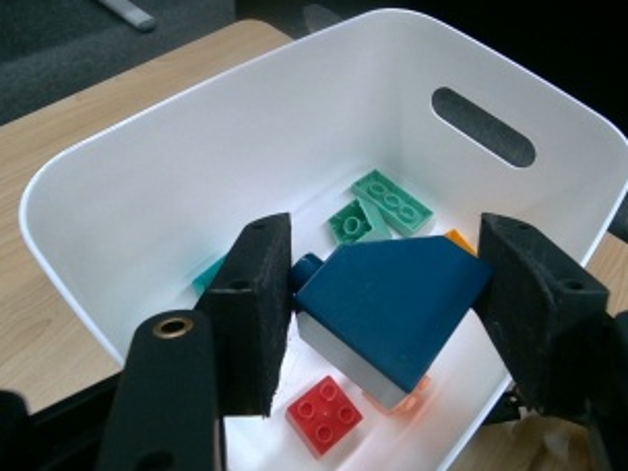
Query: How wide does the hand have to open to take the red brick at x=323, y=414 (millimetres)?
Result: 33
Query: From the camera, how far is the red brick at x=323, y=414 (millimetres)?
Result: 251
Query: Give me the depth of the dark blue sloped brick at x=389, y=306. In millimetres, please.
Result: 88
